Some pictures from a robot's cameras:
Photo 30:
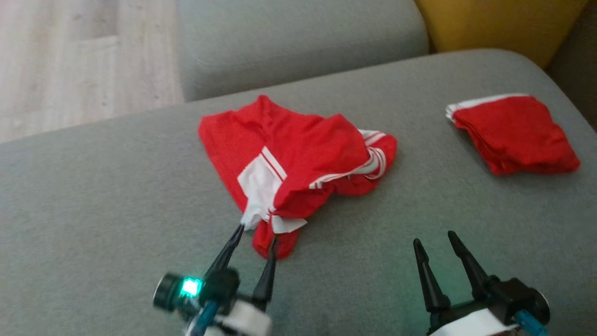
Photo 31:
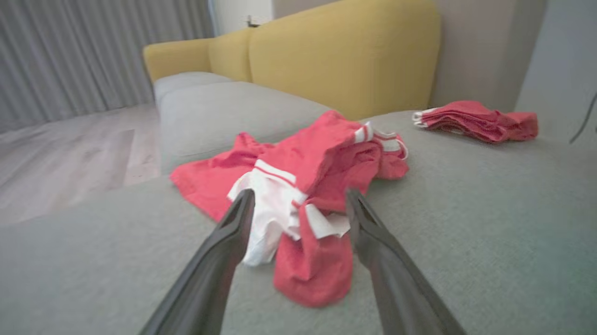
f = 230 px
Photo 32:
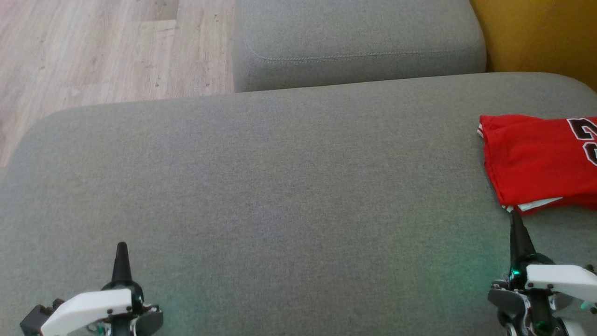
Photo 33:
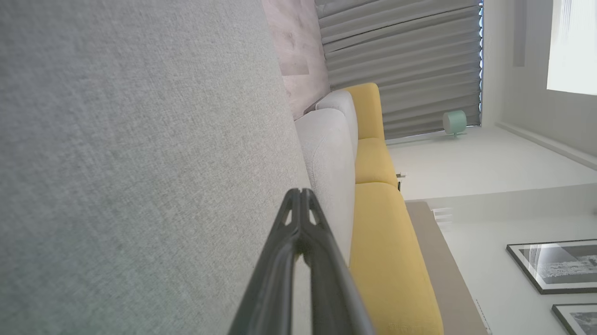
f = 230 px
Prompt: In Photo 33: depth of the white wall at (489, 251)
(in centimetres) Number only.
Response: 159.4

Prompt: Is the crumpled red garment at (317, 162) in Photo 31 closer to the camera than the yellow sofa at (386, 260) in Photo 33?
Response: yes

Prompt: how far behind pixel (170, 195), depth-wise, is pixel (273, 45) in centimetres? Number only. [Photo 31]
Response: 86.5

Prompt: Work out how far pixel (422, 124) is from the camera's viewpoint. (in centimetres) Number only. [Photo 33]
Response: 335.6

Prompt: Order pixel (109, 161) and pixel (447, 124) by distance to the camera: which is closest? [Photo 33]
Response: pixel (109, 161)

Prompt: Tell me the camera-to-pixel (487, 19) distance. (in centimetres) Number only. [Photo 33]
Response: 265.7

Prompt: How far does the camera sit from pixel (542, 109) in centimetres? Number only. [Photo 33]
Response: 232.4

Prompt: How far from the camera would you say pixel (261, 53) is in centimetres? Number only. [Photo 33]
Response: 30.1

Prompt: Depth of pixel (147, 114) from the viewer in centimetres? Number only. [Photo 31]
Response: 237.1

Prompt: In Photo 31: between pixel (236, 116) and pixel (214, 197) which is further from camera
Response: pixel (236, 116)

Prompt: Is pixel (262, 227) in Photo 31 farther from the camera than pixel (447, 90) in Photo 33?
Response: no

